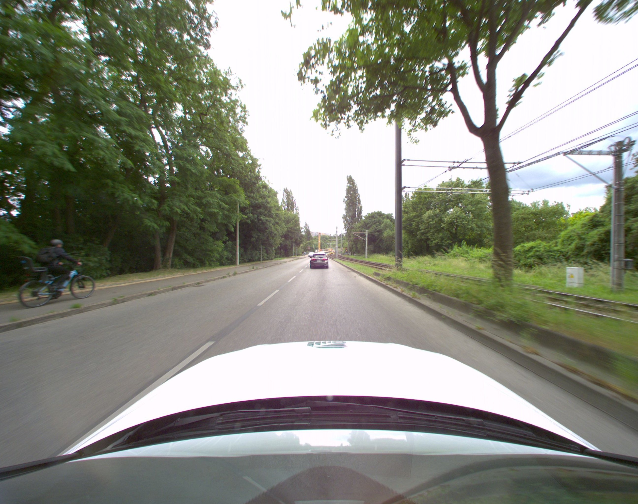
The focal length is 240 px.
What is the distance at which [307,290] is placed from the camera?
997cm

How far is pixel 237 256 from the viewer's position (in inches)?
978

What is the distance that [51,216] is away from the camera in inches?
469

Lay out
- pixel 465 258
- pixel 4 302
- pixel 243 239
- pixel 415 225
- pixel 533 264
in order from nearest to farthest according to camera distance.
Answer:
pixel 465 258, pixel 4 302, pixel 533 264, pixel 243 239, pixel 415 225

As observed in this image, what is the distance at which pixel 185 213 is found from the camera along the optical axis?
13.7m

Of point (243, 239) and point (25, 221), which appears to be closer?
point (25, 221)

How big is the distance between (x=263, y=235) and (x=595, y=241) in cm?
3056

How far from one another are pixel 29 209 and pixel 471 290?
17643 millimetres

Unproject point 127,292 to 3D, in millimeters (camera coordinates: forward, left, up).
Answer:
(8910, 7333, -1552)

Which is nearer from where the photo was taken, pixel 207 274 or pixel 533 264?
pixel 207 274

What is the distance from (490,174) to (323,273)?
13.6 metres

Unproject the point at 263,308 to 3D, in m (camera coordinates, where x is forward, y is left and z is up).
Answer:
(6.72, 1.68, -1.62)

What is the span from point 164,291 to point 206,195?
7.27 meters

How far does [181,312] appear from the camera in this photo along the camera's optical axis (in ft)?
20.9

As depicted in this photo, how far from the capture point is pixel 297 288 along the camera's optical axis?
10685 millimetres

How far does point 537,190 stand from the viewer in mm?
12684

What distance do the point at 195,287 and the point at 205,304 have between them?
4.69 m

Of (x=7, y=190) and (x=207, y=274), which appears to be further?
(x=207, y=274)

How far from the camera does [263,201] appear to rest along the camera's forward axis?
84.3 ft

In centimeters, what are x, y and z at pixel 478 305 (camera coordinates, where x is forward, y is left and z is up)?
(487, -317, -111)

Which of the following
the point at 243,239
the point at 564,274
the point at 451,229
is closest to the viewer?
the point at 564,274

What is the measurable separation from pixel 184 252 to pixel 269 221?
866 cm

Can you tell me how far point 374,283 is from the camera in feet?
39.2
